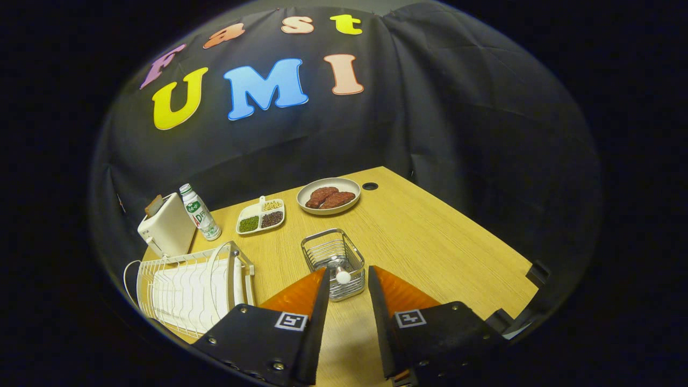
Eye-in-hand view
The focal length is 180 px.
Depth of the bottle @ (x=199, y=212) from the viewer in mm?
335

How much distance separates the camera from the wooden table @ (x=429, y=242) in mm?
309

For the surface at (x=491, y=194) and the surface at (x=452, y=296), whose distance to the camera is larger?
surface at (x=491, y=194)

Does the camera see the surface at (x=303, y=180) at a greater distance than the surface at (x=322, y=200)? (yes/no)
Yes

Depth of the surface at (x=232, y=148) from the viewer in mm?
578

